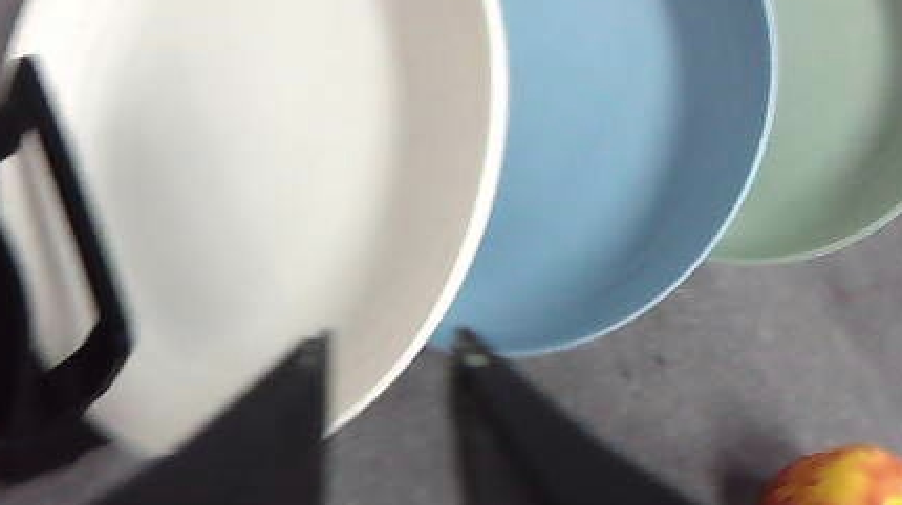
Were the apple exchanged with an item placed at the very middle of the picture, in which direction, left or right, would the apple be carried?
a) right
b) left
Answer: b
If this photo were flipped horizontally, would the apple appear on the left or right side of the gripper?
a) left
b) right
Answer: a
